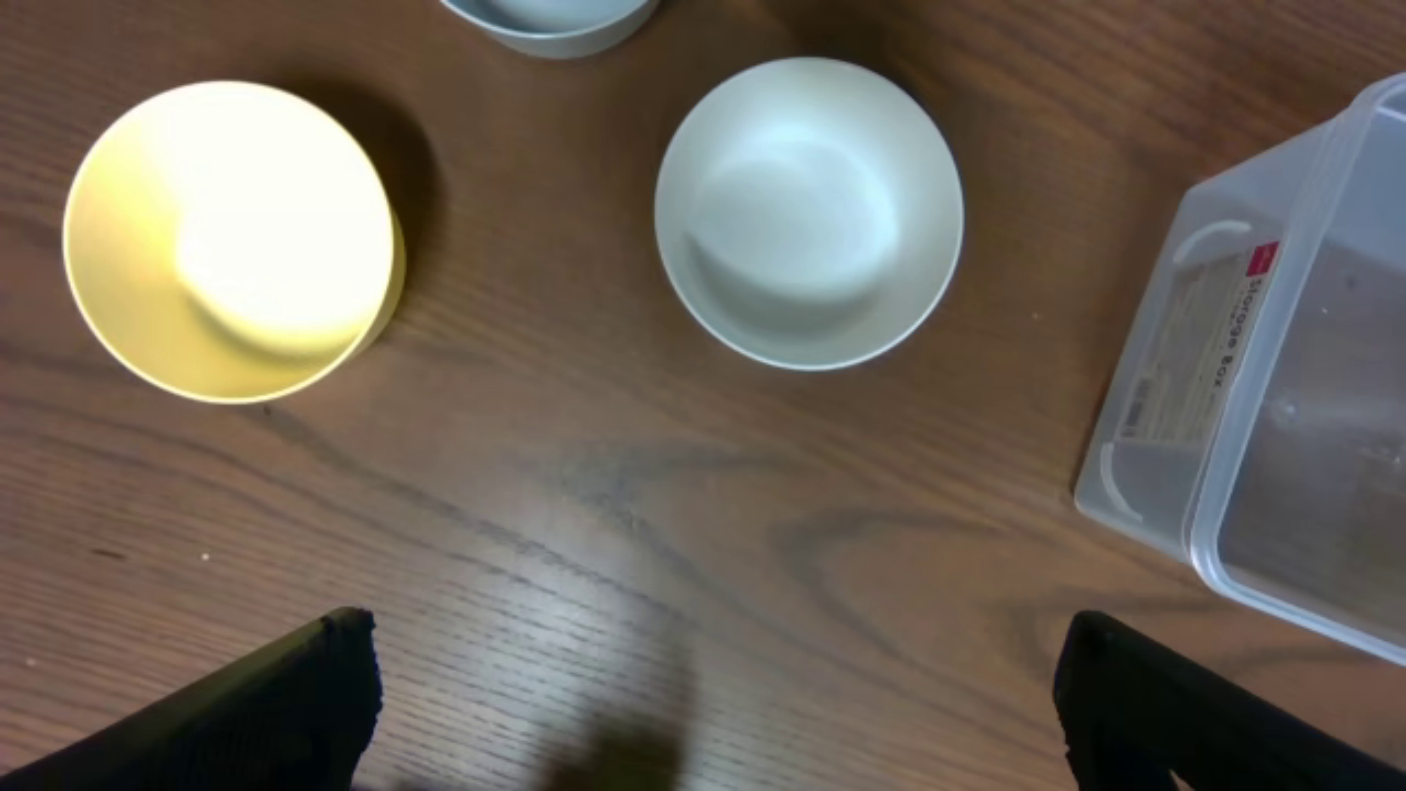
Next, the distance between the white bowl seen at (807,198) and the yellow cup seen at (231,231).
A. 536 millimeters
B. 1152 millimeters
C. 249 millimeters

C

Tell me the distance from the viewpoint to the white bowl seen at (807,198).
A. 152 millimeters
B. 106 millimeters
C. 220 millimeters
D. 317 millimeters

D

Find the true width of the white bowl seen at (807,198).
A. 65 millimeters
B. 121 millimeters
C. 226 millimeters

B

